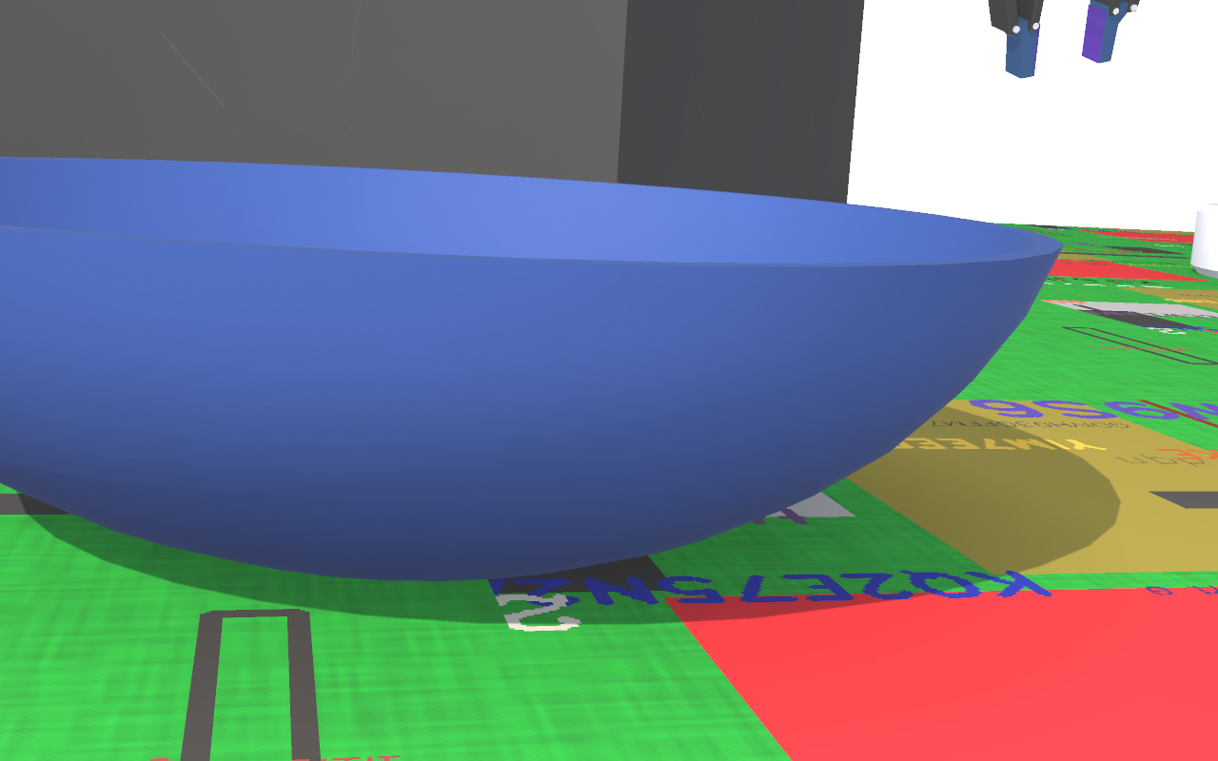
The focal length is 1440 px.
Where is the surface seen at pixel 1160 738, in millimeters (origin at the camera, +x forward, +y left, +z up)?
(148, -56, -37)

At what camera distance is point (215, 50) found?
420 mm

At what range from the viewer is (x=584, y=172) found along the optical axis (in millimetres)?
384

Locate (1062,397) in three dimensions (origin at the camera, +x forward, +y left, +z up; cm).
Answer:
(34.6, -10.9, -0.4)

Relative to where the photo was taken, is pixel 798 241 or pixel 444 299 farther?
pixel 798 241

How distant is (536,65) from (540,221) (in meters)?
0.101

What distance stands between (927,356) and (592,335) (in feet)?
0.147

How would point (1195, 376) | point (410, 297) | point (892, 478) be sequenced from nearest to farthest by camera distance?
point (410, 297) → point (892, 478) → point (1195, 376)

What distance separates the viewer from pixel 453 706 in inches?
5.71

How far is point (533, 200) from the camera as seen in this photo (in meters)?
0.299

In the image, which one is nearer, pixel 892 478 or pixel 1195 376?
pixel 892 478

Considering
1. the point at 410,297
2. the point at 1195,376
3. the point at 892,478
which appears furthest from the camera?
the point at 1195,376

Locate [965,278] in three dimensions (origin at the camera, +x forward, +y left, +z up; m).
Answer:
(0.154, -0.038, 0.011)

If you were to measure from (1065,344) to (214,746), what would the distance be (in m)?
0.355

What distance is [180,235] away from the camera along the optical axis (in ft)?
0.905

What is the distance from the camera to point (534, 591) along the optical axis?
0.182m

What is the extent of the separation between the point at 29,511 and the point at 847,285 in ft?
0.410

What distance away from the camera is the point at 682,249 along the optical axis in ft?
0.938

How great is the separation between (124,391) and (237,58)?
0.995ft

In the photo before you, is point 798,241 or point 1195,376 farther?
point 1195,376

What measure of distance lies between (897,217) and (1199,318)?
32.5cm

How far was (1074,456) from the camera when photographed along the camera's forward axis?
0.281 m

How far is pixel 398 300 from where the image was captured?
12.7cm
